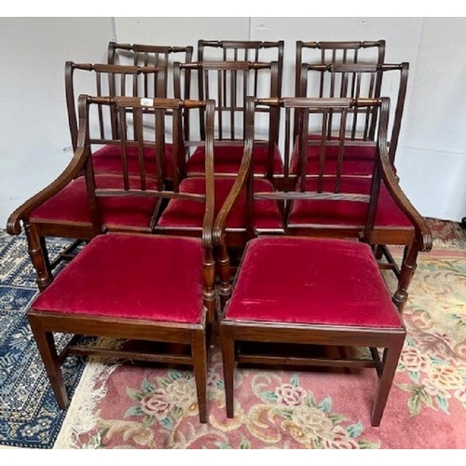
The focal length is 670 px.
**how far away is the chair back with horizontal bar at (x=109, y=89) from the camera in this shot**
247.9 centimeters

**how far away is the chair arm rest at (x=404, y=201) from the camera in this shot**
187.4 centimeters

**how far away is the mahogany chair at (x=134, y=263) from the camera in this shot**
192.3 centimeters

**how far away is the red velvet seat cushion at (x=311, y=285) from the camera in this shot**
182.7 centimeters

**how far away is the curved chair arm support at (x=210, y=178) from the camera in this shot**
193.4 centimeters

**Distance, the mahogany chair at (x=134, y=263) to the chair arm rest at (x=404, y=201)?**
78.4 centimeters

